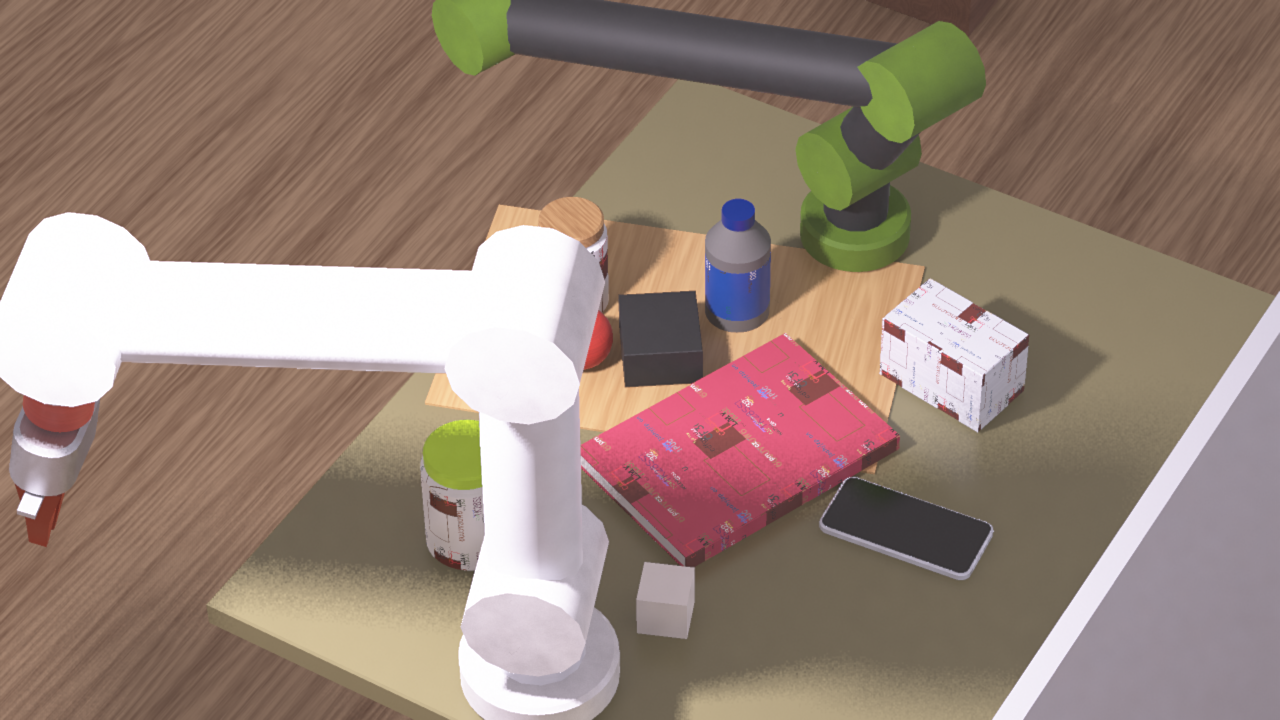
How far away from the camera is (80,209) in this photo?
4495mm

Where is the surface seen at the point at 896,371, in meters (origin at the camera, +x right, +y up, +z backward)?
(0.231, -0.010, -3.138)

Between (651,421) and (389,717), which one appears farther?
(389,717)

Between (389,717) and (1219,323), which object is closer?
(1219,323)

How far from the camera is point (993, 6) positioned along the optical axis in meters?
4.756

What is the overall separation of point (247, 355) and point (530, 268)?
23.0cm

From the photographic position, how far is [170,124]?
4611 millimetres

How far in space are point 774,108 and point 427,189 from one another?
3.826 feet

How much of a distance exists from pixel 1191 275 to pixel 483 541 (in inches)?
30.96

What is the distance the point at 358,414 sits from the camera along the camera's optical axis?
4230 millimetres

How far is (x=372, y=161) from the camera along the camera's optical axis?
4554mm

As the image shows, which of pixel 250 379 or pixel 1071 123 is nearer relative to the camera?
pixel 250 379

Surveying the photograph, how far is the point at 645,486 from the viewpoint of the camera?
9.974 ft

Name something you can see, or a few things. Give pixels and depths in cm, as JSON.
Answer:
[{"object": "box", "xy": [953, 354], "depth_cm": 307.3}]

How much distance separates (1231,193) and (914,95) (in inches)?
61.30

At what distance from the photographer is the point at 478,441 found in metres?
2.947

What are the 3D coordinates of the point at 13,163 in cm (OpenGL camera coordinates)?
(-82.1, 25.7, -456.0)

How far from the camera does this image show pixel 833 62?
307.2 cm
